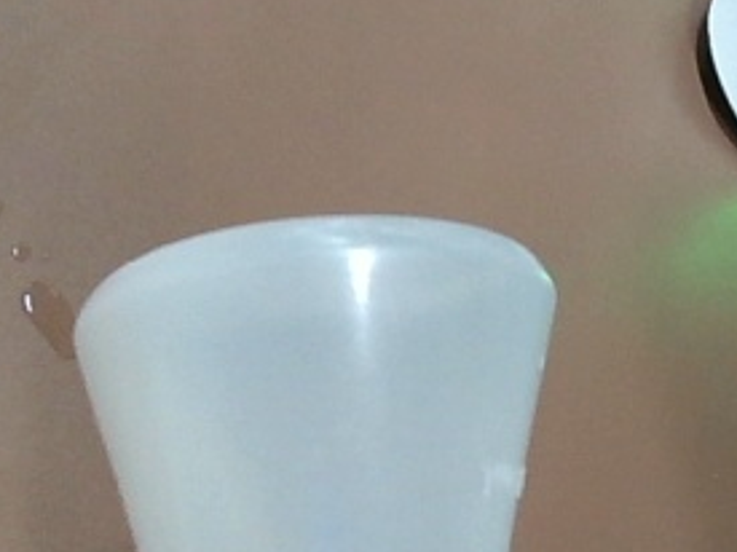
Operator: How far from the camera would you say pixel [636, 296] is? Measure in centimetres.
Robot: It's about 47.7 centimetres away.
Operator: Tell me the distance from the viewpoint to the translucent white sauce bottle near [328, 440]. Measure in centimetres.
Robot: Around 12.1 centimetres.
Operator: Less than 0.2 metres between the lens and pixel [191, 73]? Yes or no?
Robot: no
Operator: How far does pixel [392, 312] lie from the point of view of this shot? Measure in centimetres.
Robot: Looks like 12.5 centimetres.
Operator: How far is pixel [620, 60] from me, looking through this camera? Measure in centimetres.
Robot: It's 53.8 centimetres away.
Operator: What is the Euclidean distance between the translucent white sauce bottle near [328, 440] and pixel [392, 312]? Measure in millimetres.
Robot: The distance is about 17 millimetres.
